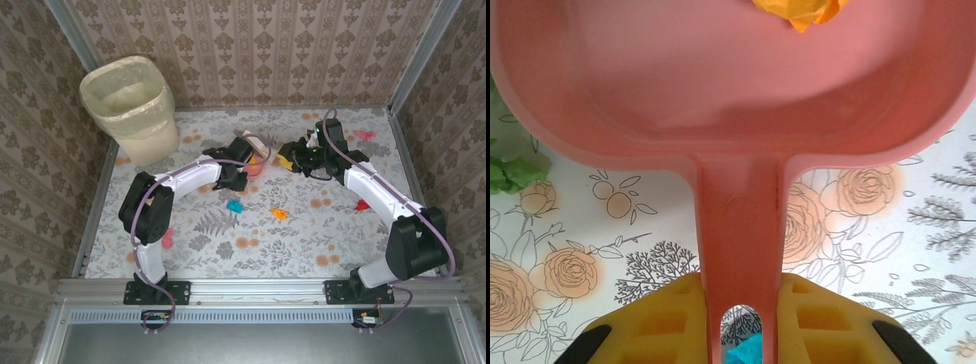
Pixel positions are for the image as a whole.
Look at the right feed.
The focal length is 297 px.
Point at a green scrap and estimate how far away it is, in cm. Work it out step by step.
Location: (513, 173)
Endpoints: (518, 156), (518, 192)
Size in the image = 192 - 156 = 36 px
Real size ≈ 1.6 cm
Depth = focal length * real size / size in the image = 297 * 1.6 / 36 = 13.2 cm
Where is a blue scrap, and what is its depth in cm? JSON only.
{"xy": [744, 353], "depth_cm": 13.4}
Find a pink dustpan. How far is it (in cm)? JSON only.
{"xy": [718, 99], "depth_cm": 11.3}
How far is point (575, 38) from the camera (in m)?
0.108
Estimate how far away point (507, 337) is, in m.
0.149
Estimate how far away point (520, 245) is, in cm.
14.2
